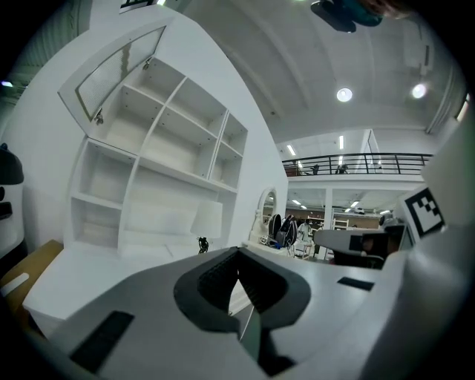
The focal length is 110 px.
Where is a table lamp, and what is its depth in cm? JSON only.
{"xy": [208, 220], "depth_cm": 50.8}
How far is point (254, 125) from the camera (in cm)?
158.7
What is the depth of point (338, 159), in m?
3.660
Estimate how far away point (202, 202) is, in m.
0.538
